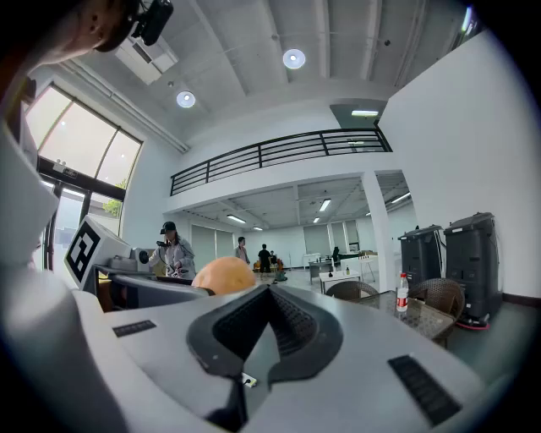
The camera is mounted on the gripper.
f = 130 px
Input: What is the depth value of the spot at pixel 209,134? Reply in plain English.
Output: The camera is 11.0 feet from the spot at pixel 209,134.
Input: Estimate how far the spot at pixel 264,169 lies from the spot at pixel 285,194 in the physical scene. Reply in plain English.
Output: Just about 3.5 feet.
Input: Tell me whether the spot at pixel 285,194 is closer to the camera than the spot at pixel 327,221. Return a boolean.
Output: true
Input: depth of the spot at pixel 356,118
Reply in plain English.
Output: Its depth is about 11.8 feet.
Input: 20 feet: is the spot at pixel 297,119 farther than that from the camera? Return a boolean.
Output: false
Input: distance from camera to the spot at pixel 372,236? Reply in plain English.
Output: Close to 16.7 feet.
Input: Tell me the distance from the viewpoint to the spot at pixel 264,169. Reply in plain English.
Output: I'd say 8.1 feet.
